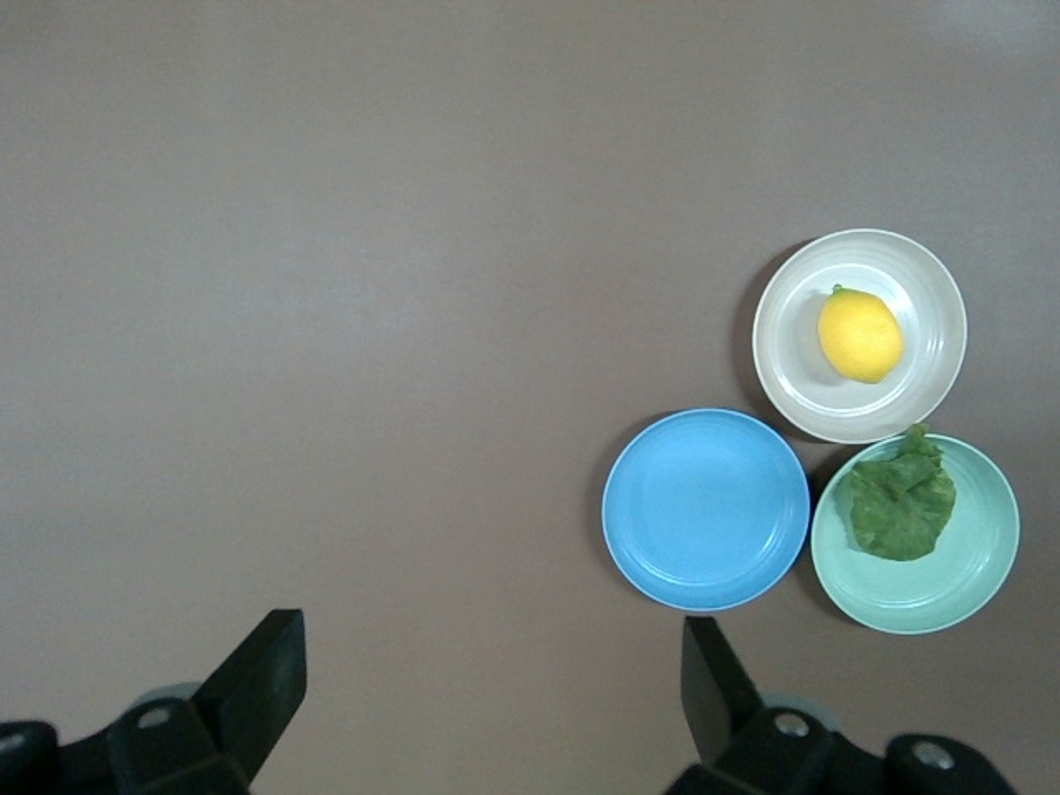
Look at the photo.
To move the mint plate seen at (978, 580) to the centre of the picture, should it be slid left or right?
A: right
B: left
B
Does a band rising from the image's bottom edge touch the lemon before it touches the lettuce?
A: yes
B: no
B
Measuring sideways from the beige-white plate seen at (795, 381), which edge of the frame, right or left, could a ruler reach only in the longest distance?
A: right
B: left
B
